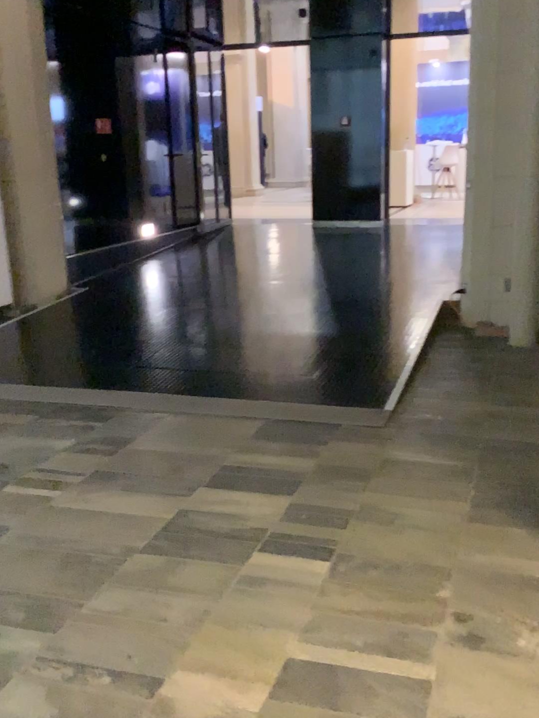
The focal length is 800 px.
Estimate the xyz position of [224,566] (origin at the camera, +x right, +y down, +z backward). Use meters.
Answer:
(-0.17, 0.78, -3.00)

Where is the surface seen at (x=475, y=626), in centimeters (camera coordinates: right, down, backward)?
(67, 87, -257)

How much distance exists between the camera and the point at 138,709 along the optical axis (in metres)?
2.26

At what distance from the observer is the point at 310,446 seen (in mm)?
4152

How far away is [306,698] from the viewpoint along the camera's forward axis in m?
2.28

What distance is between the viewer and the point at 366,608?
270 cm

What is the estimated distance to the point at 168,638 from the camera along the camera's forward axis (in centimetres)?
257

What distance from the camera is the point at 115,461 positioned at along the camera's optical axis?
403 cm

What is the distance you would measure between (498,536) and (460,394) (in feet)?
5.91

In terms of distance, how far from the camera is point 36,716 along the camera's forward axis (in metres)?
2.24

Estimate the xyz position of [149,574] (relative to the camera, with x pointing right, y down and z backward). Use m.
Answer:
(-0.44, 0.79, -2.95)

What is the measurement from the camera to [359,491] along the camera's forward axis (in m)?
3.60

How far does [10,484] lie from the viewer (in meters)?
3.80

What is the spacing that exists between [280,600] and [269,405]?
2.11 meters
